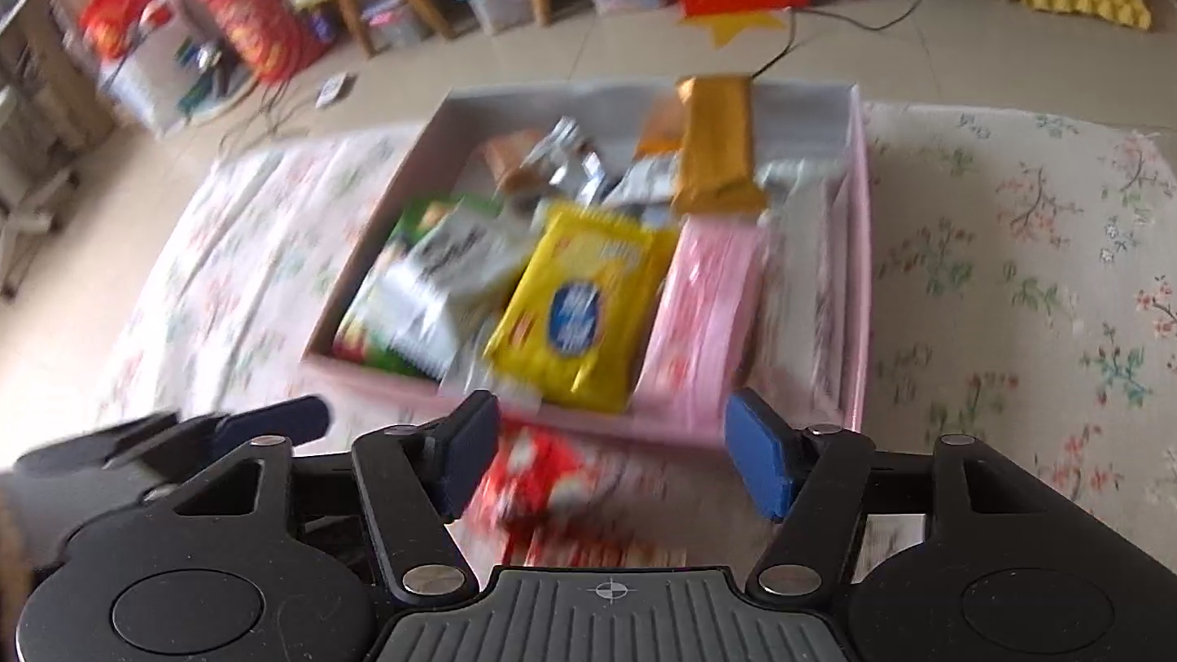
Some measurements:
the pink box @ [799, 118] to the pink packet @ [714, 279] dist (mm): 136
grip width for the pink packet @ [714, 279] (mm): 36
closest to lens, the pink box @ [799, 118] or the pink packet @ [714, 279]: pink packet
